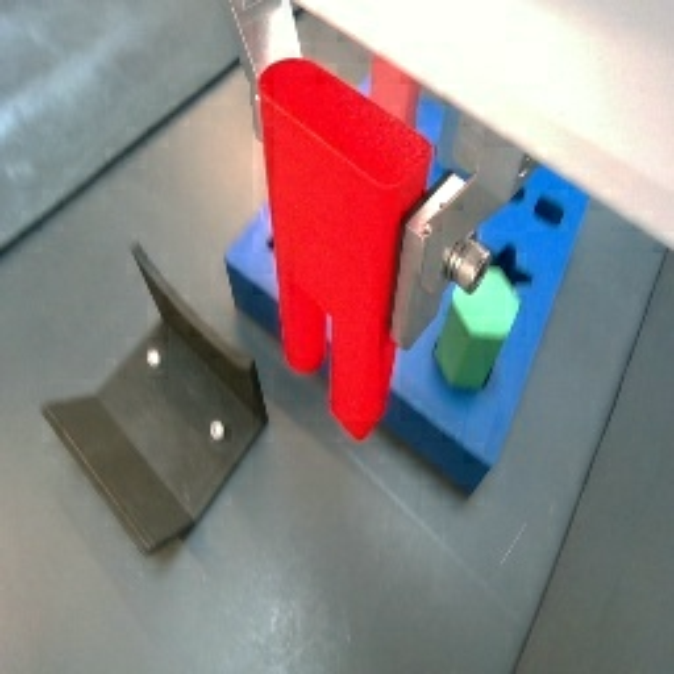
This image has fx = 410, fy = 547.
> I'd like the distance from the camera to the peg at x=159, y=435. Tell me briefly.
Close to 31 centimeters.
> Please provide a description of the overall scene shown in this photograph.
A metal gripper holds a red, two-pronged object above a grey work surface. Beneath it lies a blue block with shaped holes, one of which contains a green hexagonal piece. A dark, angled bracket with two bright fasteners rests nearby.
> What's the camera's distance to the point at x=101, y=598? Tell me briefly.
Roughly 27 centimeters from the viewpoint.
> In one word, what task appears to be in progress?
Insertion
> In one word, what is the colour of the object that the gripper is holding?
Red
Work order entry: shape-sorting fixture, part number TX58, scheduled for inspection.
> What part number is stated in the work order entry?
The part number stated is TX58.
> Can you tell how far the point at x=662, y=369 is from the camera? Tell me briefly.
Maybe 31 centimeters.
